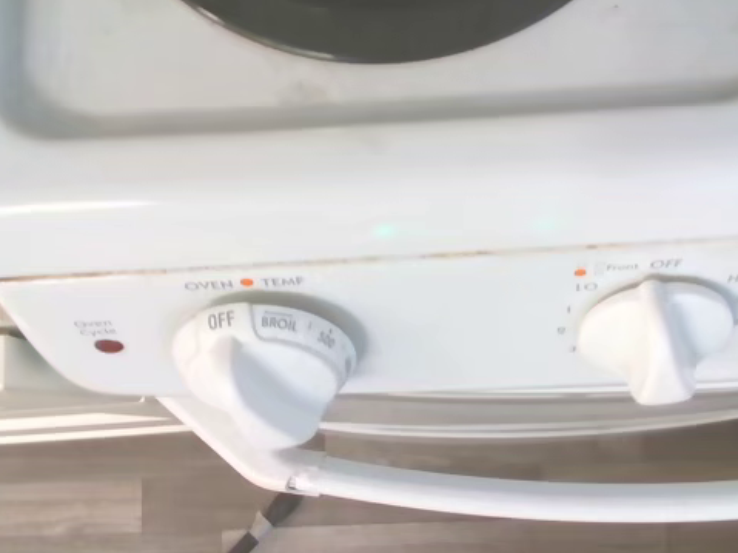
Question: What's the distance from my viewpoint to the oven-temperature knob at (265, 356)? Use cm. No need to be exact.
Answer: Approx. 30cm.

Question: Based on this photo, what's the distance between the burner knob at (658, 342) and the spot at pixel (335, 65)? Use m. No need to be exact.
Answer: Approx. 0.13m.

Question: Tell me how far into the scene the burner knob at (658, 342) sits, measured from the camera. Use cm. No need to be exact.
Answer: Approx. 28cm.

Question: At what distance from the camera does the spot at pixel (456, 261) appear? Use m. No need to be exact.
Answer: Approx. 0.28m.

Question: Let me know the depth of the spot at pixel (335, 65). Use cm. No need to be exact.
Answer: Approx. 28cm.

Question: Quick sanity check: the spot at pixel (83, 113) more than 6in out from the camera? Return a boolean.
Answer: True

